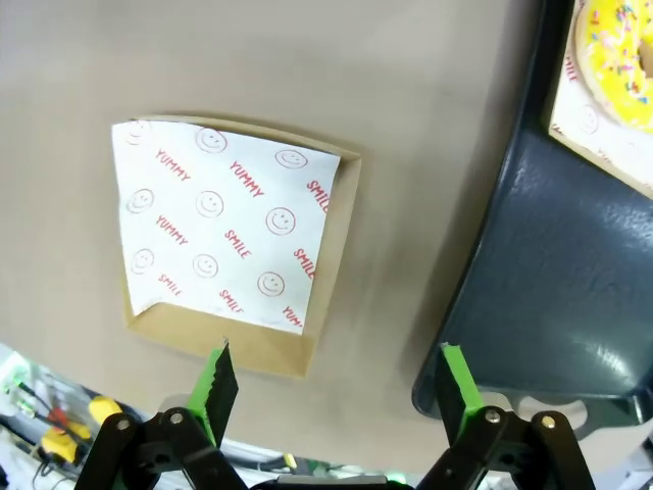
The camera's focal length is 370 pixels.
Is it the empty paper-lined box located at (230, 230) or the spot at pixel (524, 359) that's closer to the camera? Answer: empty paper-lined box located at (230, 230)
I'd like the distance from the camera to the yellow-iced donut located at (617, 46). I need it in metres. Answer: 0.13
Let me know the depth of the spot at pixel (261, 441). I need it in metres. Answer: 0.29
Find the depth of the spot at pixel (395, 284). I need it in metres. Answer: 0.23
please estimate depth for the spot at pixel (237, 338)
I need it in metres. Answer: 0.23
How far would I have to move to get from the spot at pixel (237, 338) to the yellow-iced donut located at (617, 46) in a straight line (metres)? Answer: 0.29
